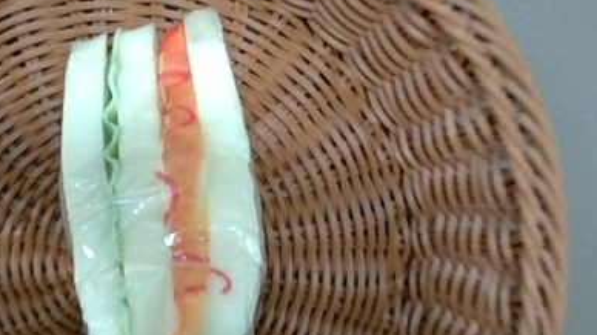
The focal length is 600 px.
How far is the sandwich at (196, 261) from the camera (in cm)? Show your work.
Physical size ≈ 4.6 cm
Opposite edges: (74, 271), (263, 257)
Apparent size = sqrt((263 - 74)^2 + (271 - 257)^2) = 190 px
Depth = focal length * physical size / apparent size = 600 * 4.6 / 190 = 14.5 cm
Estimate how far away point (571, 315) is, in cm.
25.5
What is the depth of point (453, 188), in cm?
21.0
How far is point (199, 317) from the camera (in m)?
0.140
